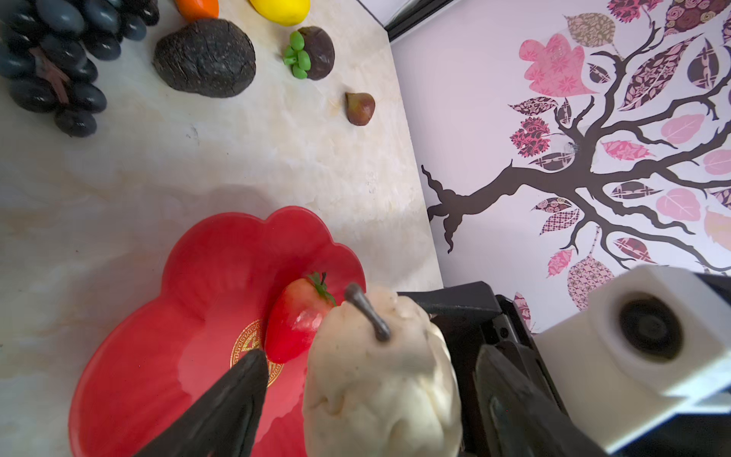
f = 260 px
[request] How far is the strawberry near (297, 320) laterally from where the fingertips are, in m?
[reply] left 0.067 m
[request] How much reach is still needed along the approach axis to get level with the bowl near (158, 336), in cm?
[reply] 5.4 cm
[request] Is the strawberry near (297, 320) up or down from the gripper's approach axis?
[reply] down
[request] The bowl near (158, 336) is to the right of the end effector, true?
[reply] no
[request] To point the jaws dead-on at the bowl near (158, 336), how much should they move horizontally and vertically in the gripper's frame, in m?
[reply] left 0.138 m, then down 0.052 m
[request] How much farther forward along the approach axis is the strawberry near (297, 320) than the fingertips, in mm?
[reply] 111 mm
